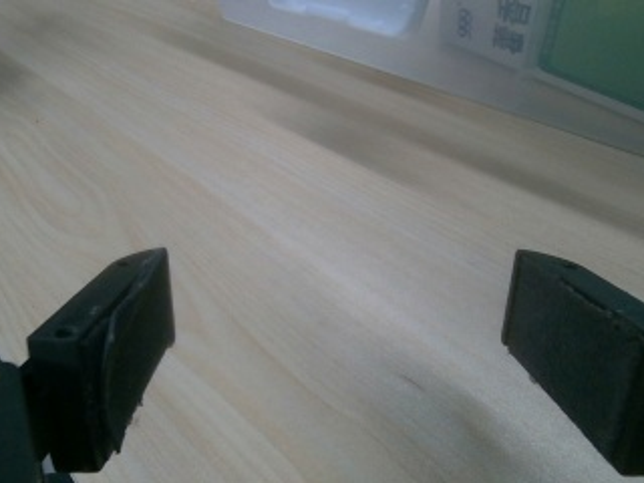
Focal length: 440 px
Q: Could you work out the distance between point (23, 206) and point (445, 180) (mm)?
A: Approx. 208 mm
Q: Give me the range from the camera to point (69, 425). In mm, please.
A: Approx. 63 mm
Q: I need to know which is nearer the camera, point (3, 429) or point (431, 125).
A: Point (3, 429)
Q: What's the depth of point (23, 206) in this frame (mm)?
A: Approx. 217 mm
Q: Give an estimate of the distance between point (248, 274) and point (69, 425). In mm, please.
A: Approx. 107 mm
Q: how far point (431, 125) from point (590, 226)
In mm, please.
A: Approx. 75 mm
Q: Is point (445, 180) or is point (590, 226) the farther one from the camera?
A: Point (445, 180)
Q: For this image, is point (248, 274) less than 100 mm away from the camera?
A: No
